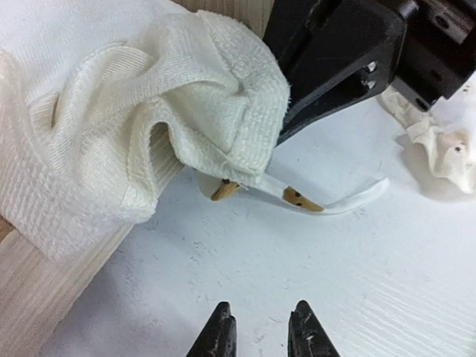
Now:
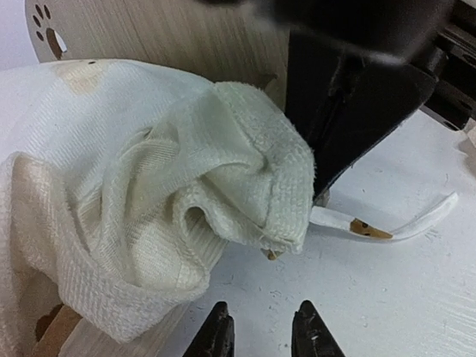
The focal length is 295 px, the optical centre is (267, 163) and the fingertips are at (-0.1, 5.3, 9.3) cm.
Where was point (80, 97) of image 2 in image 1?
out of view
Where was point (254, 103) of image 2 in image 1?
[236, 33]
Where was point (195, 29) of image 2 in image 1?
out of view
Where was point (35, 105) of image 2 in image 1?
out of view
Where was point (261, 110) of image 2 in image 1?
[243, 40]
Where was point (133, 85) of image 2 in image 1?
out of view
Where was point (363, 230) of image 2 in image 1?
[296, 199]
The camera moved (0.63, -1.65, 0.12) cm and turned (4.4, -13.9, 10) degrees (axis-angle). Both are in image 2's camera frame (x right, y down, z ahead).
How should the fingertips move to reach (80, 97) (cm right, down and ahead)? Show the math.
Match in image 1: out of view, so can't triangulate
Estimated depth ≈ 11.9 cm
Right of the camera ≈ -8.9 cm
Down from the camera ≈ -3.2 cm
From the fingertips = (right, down, depth) − fingertips = (-8.9, -3.2, 11.9) − (-0.1, 5.3, 9.3) = (-8.8, -8.5, 2.6) cm
Would closing now pinch that exact spot? no
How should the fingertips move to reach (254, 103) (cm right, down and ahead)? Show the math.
Match in image 1: (236, 33)
Lens distortion: too large to triangulate
Estimated depth ≈ 10.3 cm
Right of the camera = (x − centre x) × depth ÷ focal length = (254 − 267) × 10.3 ÷ 295 = -0.5 cm
Down from the camera = (y − centre y) × depth ÷ focal length = (103 − 163) × 10.3 ÷ 295 = -2.1 cm
From the fingertips = (right, down, depth) − fingertips = (-0.5, -2.1, 10.3) − (-0.1, 5.3, 9.3) = (-0.4, -7.4, 1.0) cm
Would closing now pinch that exact spot? no
